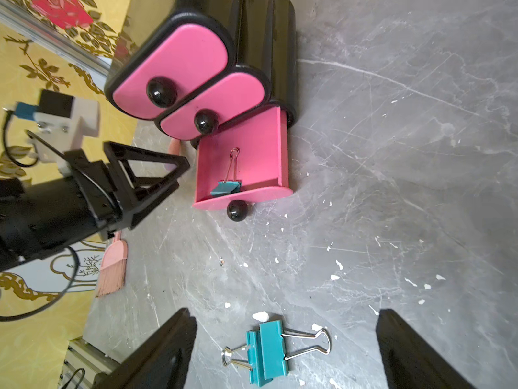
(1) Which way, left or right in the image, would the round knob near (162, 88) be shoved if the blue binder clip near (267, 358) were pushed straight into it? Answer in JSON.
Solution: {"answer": "left"}
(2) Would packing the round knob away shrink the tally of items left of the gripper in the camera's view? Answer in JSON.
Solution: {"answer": "yes"}
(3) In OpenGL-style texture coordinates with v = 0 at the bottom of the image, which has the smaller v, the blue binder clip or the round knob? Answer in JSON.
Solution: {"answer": "the blue binder clip"}
